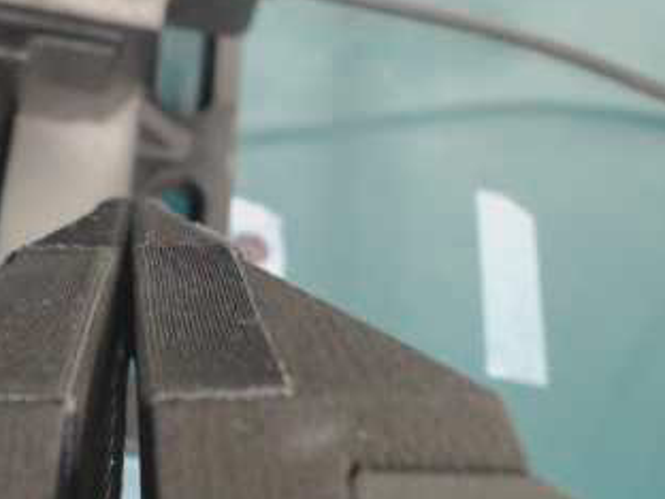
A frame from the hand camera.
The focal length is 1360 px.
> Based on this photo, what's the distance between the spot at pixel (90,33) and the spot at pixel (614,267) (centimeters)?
Roughly 17.5 cm.
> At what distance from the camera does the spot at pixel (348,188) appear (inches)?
It's about 15.9 in away.
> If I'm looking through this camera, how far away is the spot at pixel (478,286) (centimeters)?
Looks like 40.2 cm.
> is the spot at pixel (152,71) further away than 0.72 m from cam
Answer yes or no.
No.
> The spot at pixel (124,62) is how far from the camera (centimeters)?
Roughly 36.1 cm.
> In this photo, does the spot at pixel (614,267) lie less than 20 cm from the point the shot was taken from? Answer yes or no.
No.
